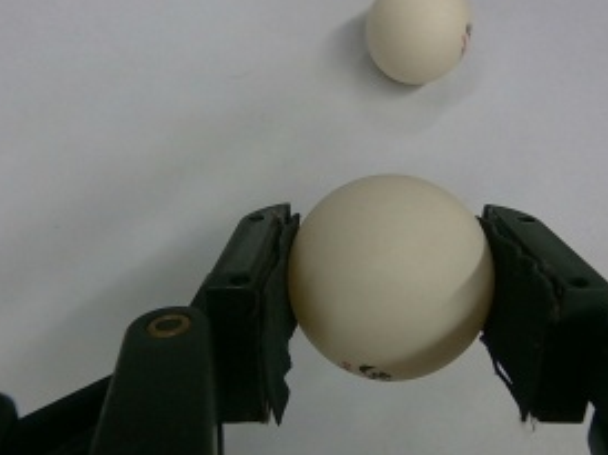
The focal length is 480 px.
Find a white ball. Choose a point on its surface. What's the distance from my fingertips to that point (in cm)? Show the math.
Where the fingertips would meet: at (382, 260), depth ≈ 11.4 cm
White ball: at (418, 27), depth ≈ 17.1 cm
Forward = object depth − fingertip depth = 17.1 − 11.4 = 5.7 cm
Right of the fingertips ≈ 1.8 cm
Down from the fingertips ≈ -7.9 cm
Total distance = √(forward² + right² + down²) = √(5.7² + 1.8² + (-7.9)²) = 9.9 cm
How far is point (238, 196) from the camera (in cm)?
18.3
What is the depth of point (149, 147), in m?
0.18
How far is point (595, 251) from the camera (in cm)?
19.2
